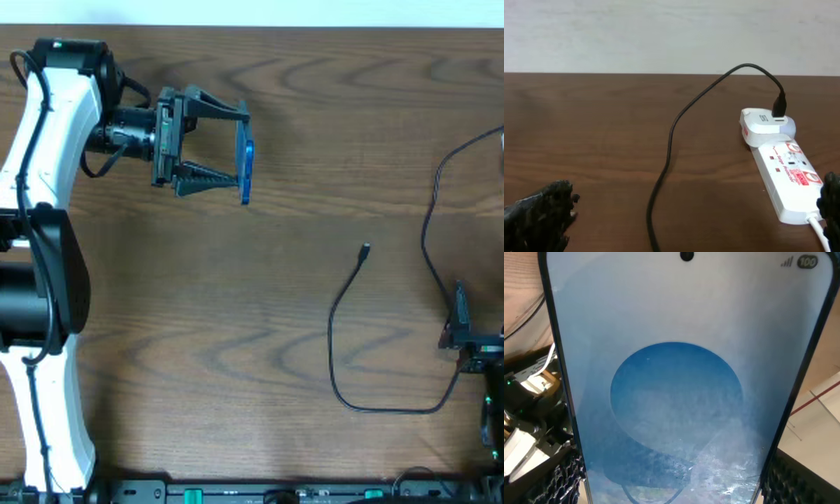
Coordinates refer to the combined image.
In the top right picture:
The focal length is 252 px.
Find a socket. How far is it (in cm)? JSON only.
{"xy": [792, 179], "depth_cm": 29.0}
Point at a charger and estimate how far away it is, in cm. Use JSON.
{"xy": [759, 127], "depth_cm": 34.4}
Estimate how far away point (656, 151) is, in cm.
37.2
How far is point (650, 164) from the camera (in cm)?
34.7
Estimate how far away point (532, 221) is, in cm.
7.2
